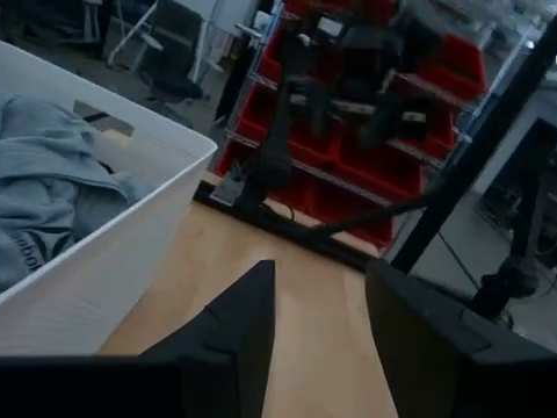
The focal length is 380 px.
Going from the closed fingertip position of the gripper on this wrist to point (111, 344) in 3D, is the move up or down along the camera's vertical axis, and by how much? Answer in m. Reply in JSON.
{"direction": "down", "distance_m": 0.126}

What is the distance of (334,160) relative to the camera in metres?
2.064

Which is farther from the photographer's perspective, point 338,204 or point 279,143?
point 338,204

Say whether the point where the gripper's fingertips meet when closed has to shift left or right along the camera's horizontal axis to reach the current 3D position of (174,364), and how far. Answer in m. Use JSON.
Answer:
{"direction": "left", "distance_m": 0.023}

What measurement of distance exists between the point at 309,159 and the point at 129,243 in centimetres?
179.8

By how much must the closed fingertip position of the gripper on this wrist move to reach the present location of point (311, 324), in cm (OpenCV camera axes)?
(3.9, 16.2, 48.1)

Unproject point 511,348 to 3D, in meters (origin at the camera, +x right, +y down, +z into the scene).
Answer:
(0.037, 0.022, 0.058)

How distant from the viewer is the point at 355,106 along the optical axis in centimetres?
46.4

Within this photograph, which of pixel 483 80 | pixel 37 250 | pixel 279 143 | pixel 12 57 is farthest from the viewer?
pixel 483 80

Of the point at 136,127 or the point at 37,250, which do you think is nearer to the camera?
the point at 37,250

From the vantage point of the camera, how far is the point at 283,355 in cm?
50.3

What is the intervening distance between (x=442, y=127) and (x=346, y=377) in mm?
1956

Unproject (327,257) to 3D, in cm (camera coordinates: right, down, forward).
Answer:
(10.8, 10.5, 81.8)

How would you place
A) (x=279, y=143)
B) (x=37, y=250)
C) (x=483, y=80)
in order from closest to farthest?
(x=37, y=250) < (x=279, y=143) < (x=483, y=80)

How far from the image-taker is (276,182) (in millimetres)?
776

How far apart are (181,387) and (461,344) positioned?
1.81 inches

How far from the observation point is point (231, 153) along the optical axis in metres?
2.232

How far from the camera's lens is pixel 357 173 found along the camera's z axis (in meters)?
2.102

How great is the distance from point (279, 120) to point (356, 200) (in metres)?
1.524

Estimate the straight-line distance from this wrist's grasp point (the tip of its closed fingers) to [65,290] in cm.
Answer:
17.8

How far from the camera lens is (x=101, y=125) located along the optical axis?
44.0 cm

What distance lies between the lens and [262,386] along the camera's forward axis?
83 mm

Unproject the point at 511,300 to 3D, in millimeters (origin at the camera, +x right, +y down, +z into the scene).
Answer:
(557, 218, 873)

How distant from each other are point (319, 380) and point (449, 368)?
0.475 metres

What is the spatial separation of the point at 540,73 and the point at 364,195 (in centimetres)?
156.5

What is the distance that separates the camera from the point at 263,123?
2.126 m
